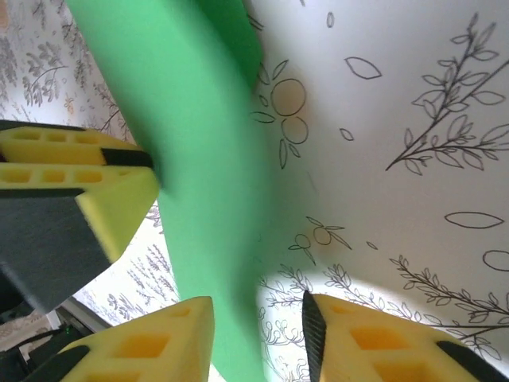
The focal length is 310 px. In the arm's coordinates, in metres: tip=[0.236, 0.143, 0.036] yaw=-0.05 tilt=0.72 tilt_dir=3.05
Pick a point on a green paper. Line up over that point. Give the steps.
Green paper: at (176, 81)
Going straight down, the gripper lands at: (311, 264)
Offset right in the image ~ -0.062 m
Offset up in the image ~ 0.061 m
Image right, in the arm's axes = (cos(yaw), sin(yaw)) = (cos(-0.05), sin(-0.05)) = (0.999, -0.050)
Image up, in the arm's axes = (-sin(yaw), cos(yaw)) = (0.050, 0.999)
Move = offset right * image right + offset up * image up = -0.062 * (0.999, -0.050) + 0.061 * (0.050, 0.999) = (-0.059, 0.064) m
Target = tip + move = (0.236, 0.143) + (-0.059, 0.064) = (0.177, 0.207) m
Length of the move = sqrt((-0.059)**2 + 0.064**2) = 0.087 m
Lined up to begin with (within 0.02 m)? 0.087 >= 0.02, so no
